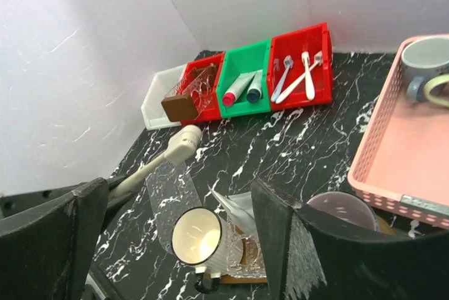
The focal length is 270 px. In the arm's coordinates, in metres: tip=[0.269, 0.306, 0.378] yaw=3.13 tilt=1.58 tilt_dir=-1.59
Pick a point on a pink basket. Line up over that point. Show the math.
Pink basket: at (402, 173)
Where the gripper would land: below the picture
Error right in the picture ~ 0.181 m
Error up in the picture ~ 0.158 m
Picture right, in the arm's axes = (cos(yaw), sin(yaw)) = (cos(3.13), sin(3.13)) = (-1.000, 0.012)
Picture up, in the arm's axes = (-sin(yaw), cos(yaw)) = (-0.012, -1.000)
Move = error right * picture right + error up * picture up = 0.181 * (-1.000, 0.012) + 0.158 * (-0.012, -1.000) = (-0.183, -0.156) m
Goal = tip + move = (0.269, 0.306) + (-0.183, -0.156) = (0.086, 0.150) m
Distance to move = sqrt((-0.183)**2 + (-0.156)**2) = 0.240 m
Lined up to begin with (within 0.02 m)? 0.240 >= 0.02, so no
